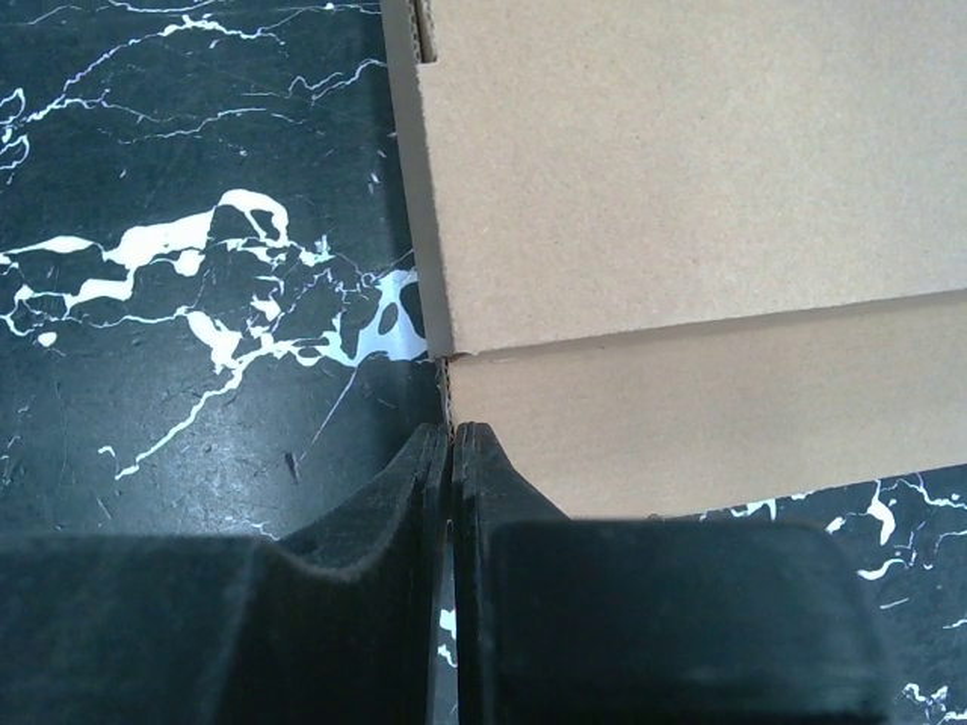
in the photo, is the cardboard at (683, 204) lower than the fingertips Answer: no
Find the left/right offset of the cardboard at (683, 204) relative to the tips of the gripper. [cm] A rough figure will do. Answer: 5 cm to the right
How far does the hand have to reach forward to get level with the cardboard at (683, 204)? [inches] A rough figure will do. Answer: 1 in
